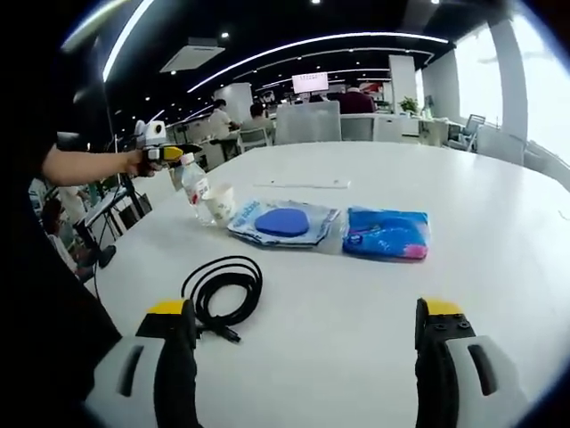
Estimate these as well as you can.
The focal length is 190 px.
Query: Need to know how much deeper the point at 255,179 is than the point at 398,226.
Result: 39 cm
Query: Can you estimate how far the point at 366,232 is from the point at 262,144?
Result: 295 cm
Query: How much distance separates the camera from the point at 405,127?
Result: 382 cm
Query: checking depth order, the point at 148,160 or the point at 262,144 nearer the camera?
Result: The point at 148,160
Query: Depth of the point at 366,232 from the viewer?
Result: 28 cm
